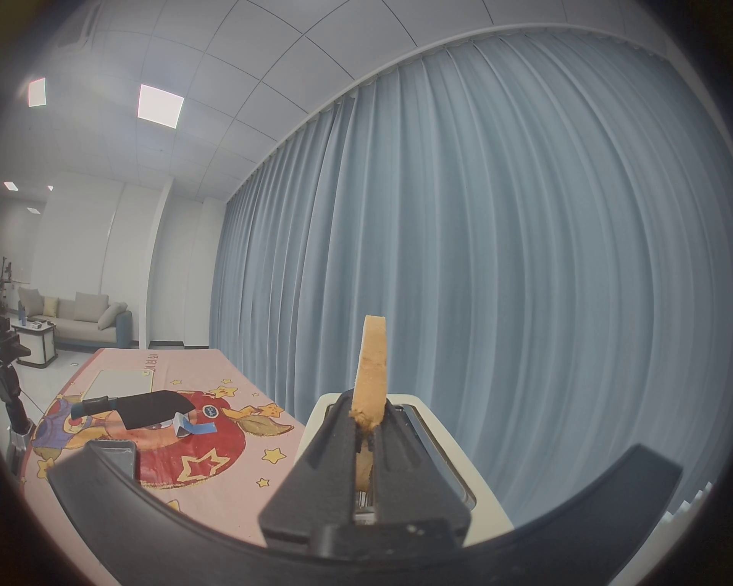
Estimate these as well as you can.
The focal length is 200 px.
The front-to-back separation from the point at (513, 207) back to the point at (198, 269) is 2.4 m.
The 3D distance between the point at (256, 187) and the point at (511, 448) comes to 3.2 m.
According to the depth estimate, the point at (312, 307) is 1.1 m from the camera.
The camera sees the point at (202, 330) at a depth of 3.0 m.
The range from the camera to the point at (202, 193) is 2.8 m.
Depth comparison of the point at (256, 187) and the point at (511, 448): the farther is the point at (256, 187).
